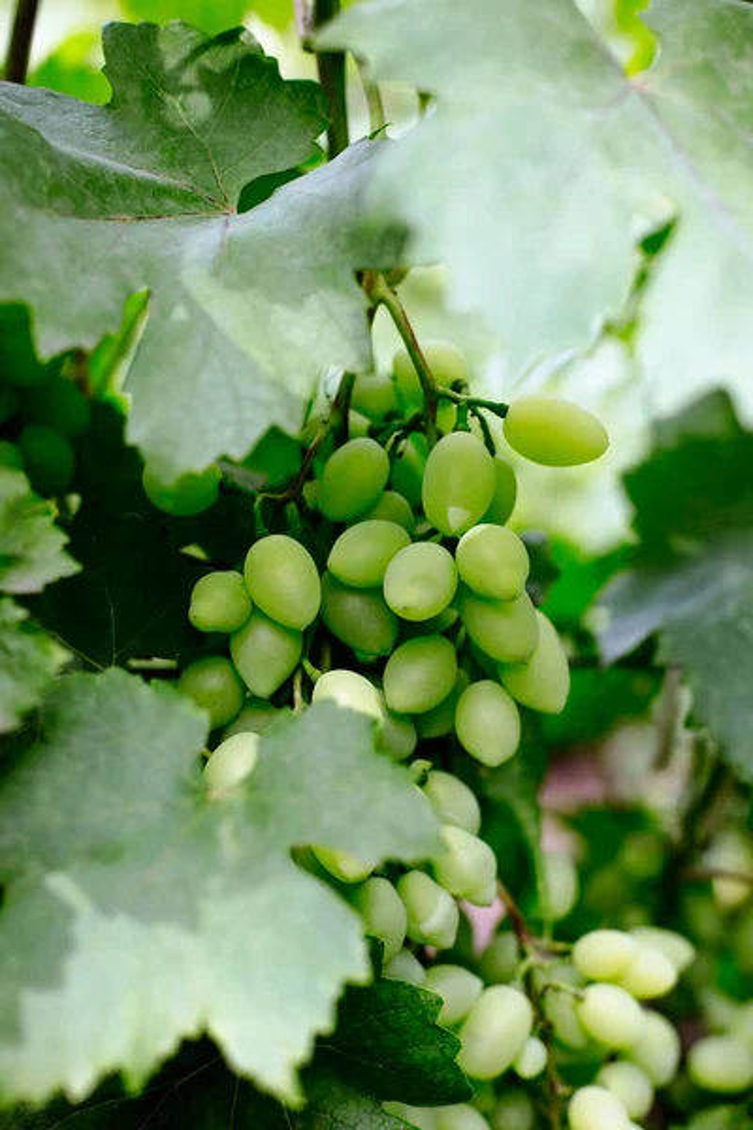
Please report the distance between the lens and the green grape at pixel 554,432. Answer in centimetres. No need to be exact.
39 centimetres from the camera.

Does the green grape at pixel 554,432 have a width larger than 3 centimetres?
No

